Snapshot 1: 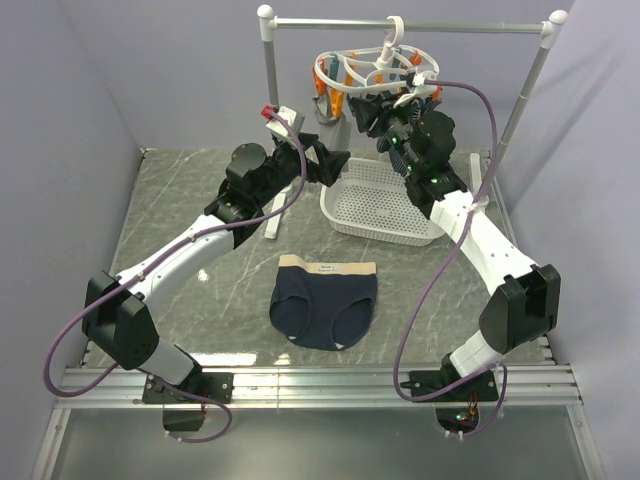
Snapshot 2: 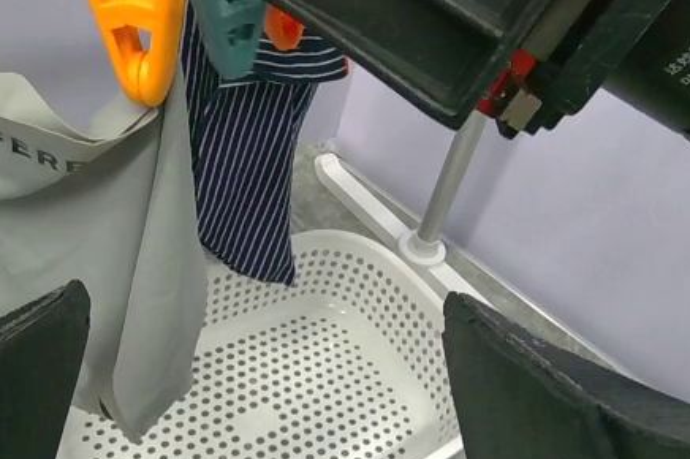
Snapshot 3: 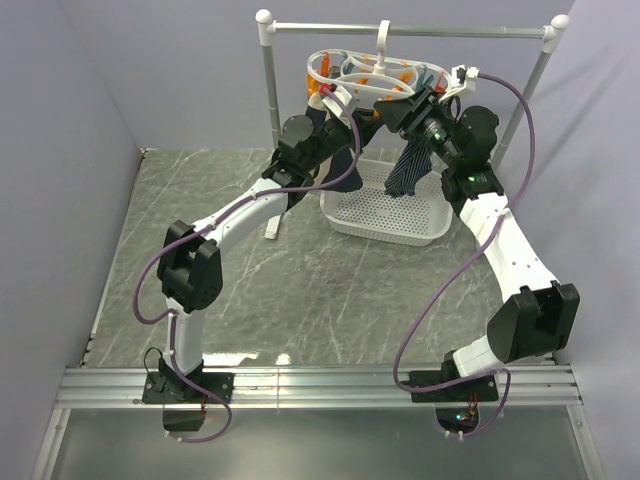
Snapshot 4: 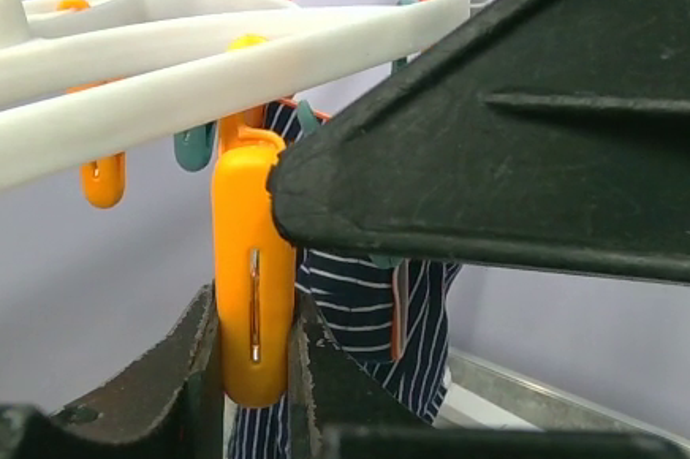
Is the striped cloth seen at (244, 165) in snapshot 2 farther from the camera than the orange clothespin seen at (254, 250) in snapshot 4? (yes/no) Yes.
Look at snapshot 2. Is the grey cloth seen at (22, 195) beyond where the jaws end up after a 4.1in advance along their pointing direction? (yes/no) No.
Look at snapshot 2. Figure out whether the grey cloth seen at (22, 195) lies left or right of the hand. Left.
